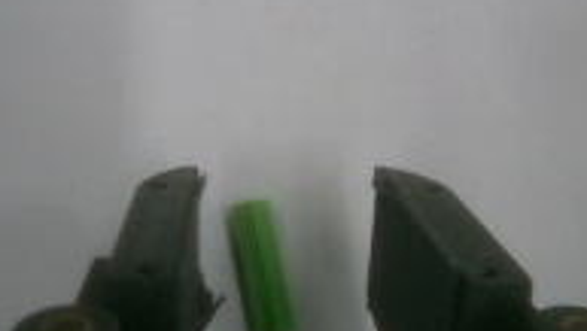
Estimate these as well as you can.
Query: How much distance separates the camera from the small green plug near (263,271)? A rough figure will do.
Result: ~12cm.
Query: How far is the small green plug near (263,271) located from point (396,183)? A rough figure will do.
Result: ~3cm.
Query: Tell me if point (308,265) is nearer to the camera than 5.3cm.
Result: No.
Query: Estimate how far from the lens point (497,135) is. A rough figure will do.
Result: ~13cm.
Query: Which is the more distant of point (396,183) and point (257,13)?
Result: Point (257,13).
